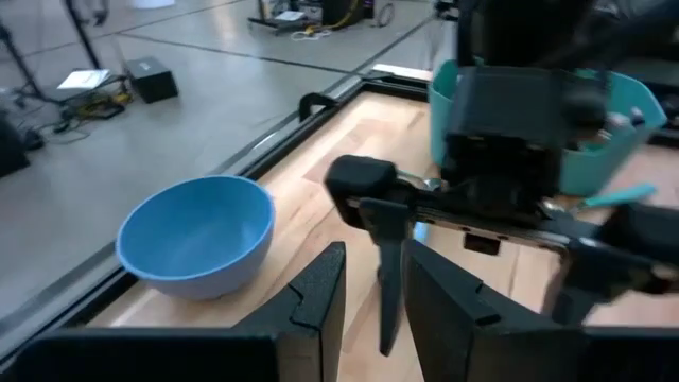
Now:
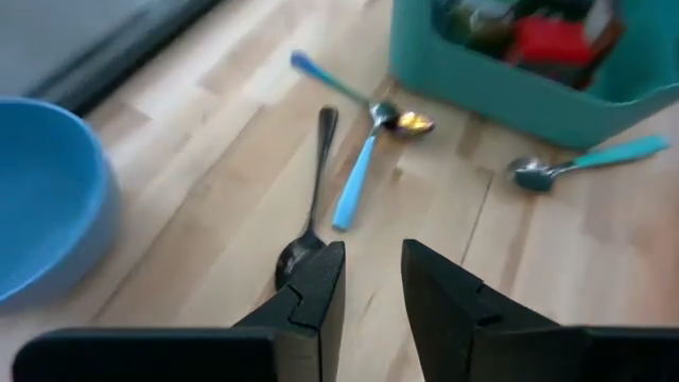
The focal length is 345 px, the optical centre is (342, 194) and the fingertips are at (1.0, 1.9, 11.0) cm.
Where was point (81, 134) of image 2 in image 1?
[259, 194]
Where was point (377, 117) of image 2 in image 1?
[431, 185]
